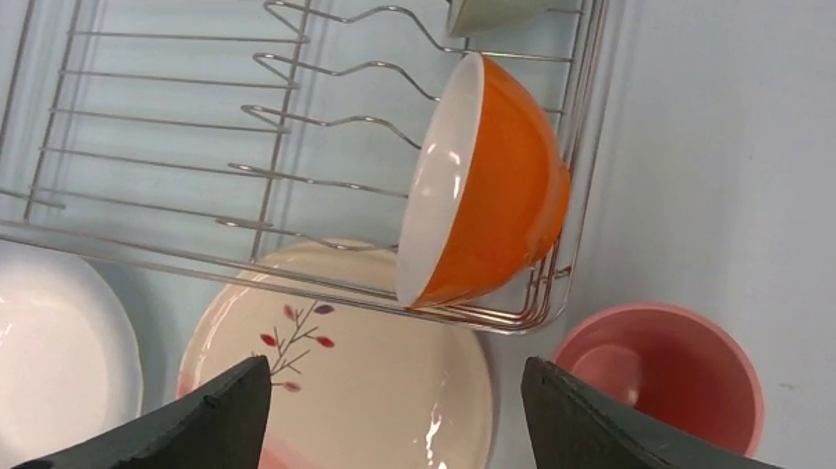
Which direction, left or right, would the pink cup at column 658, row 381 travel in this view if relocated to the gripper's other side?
Left
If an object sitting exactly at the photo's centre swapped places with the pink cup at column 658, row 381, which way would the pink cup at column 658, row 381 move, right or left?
Left
